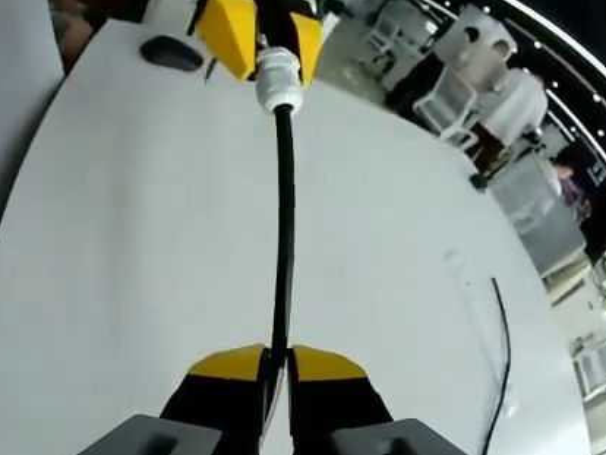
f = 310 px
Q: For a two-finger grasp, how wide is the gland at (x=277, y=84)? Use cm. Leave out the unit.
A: 2
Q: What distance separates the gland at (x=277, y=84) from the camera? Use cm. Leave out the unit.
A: 12
